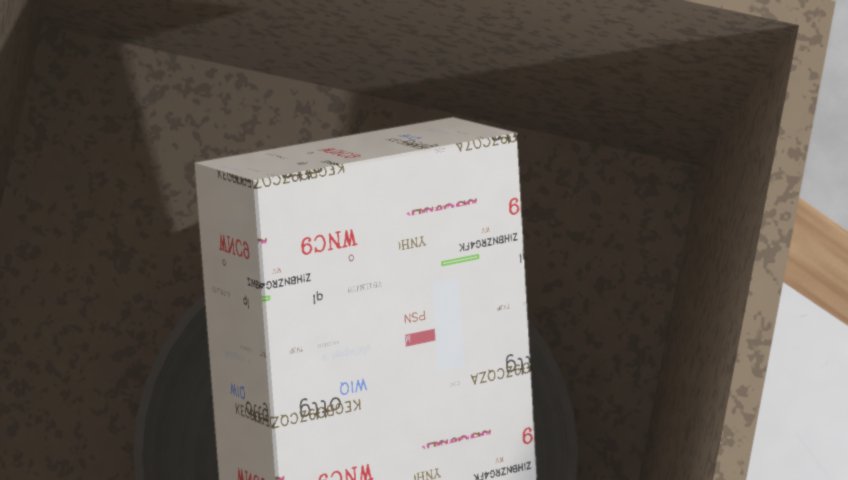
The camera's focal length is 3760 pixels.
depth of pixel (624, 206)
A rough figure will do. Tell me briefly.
I'd estimate 1.3 m.
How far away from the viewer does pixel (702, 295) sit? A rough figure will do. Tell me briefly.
Looks like 1.2 m.
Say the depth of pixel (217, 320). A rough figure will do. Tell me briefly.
It's roughly 1.1 m from the lens.
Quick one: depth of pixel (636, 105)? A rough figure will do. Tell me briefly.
It's roughly 1.3 m from the lens.
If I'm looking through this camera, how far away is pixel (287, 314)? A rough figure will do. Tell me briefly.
Maybe 1.1 m.
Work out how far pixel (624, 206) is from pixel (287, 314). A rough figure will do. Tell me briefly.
The distance is about 0.3 m.
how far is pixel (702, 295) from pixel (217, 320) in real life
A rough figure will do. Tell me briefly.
~0.2 m
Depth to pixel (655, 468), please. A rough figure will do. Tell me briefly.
Depth: 1.3 m.
